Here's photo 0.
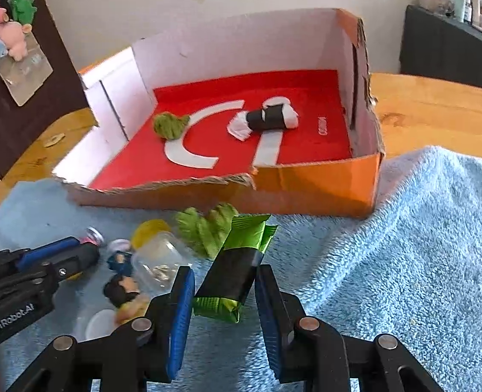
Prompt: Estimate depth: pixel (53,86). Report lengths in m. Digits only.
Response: 1.132

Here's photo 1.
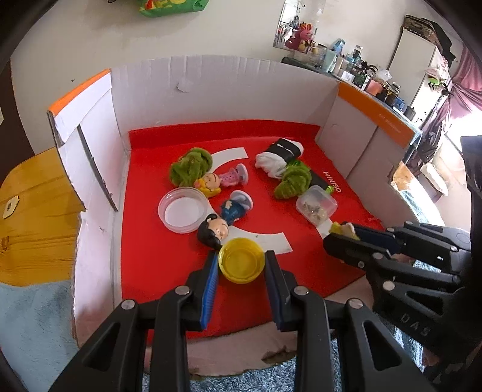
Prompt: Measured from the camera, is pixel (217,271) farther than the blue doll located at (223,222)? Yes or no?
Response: no

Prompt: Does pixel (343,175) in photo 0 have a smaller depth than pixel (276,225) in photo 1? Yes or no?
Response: yes

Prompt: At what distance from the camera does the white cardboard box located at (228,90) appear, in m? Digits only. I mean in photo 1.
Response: 0.171

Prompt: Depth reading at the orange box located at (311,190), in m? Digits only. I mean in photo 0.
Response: 0.147

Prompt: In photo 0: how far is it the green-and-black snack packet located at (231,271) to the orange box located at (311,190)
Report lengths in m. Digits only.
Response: 0.065

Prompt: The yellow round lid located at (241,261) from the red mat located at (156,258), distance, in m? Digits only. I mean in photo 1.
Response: 0.063

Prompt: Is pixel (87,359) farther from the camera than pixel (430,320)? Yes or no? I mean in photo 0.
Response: no

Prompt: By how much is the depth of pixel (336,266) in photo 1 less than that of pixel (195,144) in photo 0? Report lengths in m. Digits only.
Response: 0.130

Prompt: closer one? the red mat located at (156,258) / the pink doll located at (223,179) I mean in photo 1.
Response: red mat

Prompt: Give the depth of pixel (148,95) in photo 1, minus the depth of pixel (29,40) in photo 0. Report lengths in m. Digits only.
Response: -0.703

